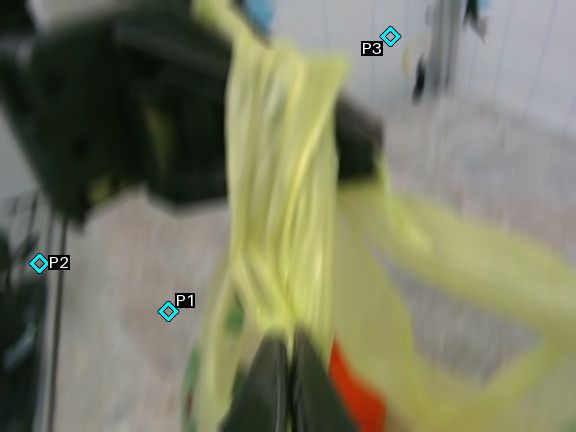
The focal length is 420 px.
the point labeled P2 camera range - 51.5 centimetres
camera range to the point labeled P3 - 75.8 centimetres
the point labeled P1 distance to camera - 42.9 centimetres
